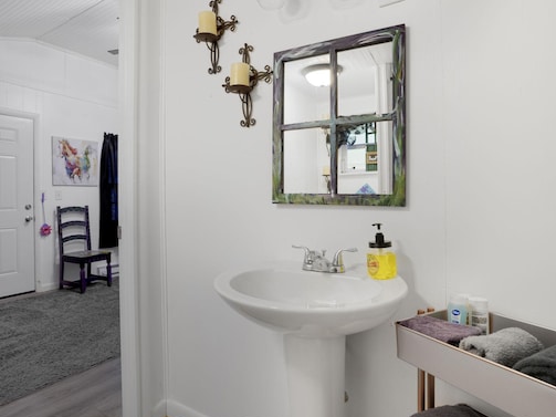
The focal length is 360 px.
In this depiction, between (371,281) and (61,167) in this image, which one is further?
(61,167)

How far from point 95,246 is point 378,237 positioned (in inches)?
173

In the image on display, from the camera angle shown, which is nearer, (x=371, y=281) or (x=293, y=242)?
(x=371, y=281)

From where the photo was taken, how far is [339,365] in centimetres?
119

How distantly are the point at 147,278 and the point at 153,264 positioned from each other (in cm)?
7

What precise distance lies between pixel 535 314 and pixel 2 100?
4.70 meters

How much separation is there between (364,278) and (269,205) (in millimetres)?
525

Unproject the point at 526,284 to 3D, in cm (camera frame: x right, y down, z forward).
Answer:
(71, 22, 105)

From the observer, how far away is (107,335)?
2.85m

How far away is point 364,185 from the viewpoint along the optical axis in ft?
4.26

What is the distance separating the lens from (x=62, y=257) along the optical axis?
4017mm

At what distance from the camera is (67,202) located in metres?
4.26

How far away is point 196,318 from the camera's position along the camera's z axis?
5.75ft

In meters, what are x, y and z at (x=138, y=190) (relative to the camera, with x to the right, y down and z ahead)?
(-0.69, -0.09, 1.74)

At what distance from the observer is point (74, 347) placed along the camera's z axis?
2.60 m

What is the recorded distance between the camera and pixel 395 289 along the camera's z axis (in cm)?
105

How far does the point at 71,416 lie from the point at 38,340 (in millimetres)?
1158

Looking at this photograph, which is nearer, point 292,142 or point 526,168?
point 526,168

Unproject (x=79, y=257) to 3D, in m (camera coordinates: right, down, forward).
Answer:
(-2.23, 0.54, 3.92)

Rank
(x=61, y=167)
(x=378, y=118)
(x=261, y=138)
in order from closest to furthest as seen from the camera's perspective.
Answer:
(x=378, y=118) → (x=261, y=138) → (x=61, y=167)

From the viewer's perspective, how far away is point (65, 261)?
4054mm

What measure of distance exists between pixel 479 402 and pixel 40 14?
13.6 ft

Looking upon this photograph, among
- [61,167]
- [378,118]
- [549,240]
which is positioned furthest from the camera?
[61,167]
